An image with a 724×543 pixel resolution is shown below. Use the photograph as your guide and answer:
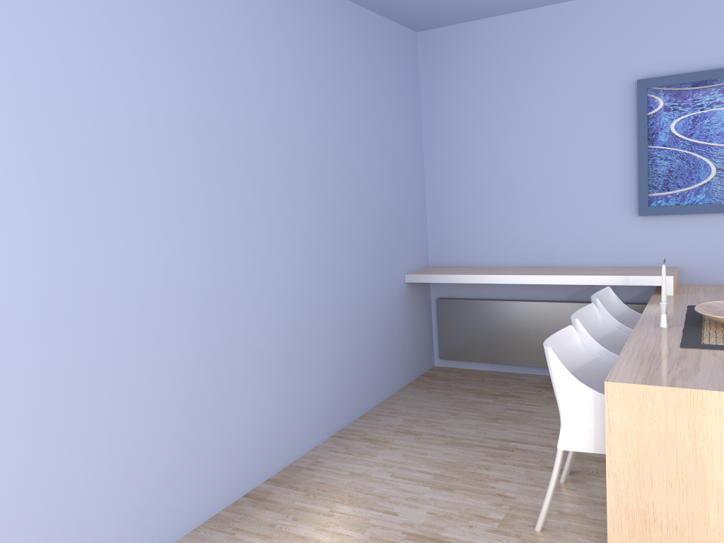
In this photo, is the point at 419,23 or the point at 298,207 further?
the point at 419,23

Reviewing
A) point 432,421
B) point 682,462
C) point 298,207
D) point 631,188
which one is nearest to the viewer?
point 682,462

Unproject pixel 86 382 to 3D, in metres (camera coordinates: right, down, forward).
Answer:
(-1.04, 0.42, 2.37)

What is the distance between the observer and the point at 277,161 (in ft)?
11.1

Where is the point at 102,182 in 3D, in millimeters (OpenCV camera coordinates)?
(-1004, -346, 2423)

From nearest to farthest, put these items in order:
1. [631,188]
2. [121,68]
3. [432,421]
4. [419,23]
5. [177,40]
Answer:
[121,68] < [177,40] < [432,421] < [631,188] < [419,23]

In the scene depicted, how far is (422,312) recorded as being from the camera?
503cm

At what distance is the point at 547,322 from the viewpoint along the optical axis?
15.3 feet

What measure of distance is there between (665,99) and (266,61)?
260cm

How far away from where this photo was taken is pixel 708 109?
3976 millimetres

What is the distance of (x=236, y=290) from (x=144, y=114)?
94 centimetres

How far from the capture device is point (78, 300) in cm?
233

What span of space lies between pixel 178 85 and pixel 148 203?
56cm

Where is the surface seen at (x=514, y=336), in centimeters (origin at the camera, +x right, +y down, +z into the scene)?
(116, 50, 479)

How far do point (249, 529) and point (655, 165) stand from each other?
3366 millimetres

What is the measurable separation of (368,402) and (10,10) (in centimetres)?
304

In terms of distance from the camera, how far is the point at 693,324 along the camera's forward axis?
3.08m

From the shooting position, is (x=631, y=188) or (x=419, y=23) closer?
(x=631, y=188)

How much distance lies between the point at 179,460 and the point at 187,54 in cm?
181

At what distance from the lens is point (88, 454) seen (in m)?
2.37

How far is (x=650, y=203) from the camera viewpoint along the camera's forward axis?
421 cm

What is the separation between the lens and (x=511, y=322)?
4.79 m

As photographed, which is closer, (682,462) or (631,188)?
(682,462)
